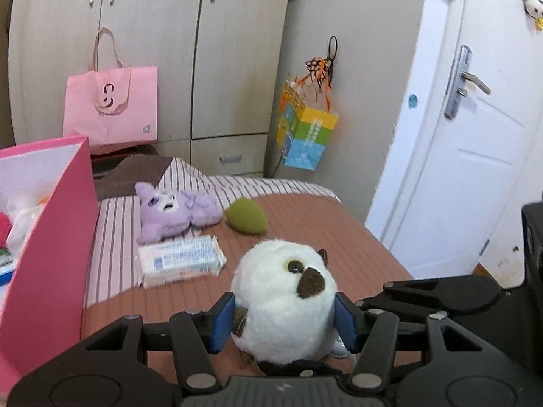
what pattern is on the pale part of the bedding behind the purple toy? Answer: thin dark stripes on white
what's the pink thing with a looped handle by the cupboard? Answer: It's a pink gift or shopping bag.
Let me check the distance from the bed near (317, 227) to the colourful bag near (305, 132). In mm, please. Reply in plain English. Answer: The 3D distance between the bed near (317, 227) and the colourful bag near (305, 132) comes to 459mm.
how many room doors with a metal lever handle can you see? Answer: There's one, the white door on the right.
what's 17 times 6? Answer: 102
